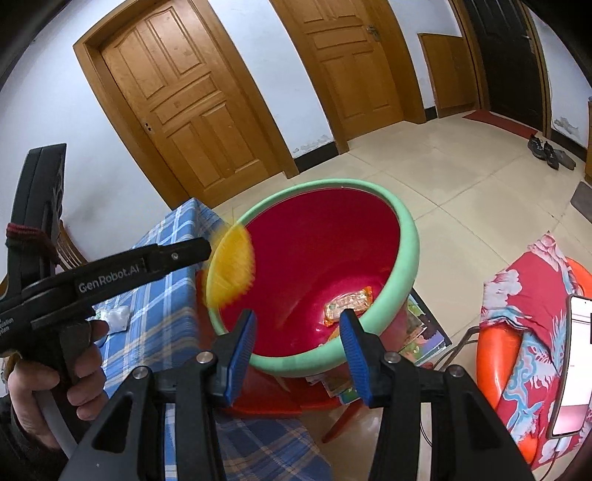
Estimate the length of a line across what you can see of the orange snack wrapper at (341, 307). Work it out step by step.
True size ≈ 9.9 cm
Opposite edges: (324, 314), (372, 297)
Size in pixels = √((372 − 324)² + (314 − 297)²) = 51 px
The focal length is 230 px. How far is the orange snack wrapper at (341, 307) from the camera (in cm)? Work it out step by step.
Distance = focal length × true size ÷ size in pixels = 230 × 9.9 ÷ 51 = 44.6 cm
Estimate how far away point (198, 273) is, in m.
0.269
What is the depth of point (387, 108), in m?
1.651
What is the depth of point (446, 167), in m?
1.067
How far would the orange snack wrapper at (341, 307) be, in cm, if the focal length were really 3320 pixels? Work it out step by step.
Distance = focal length × true size ÷ size in pixels = 3320 × 9.9 ÷ 51 = 644.5 cm
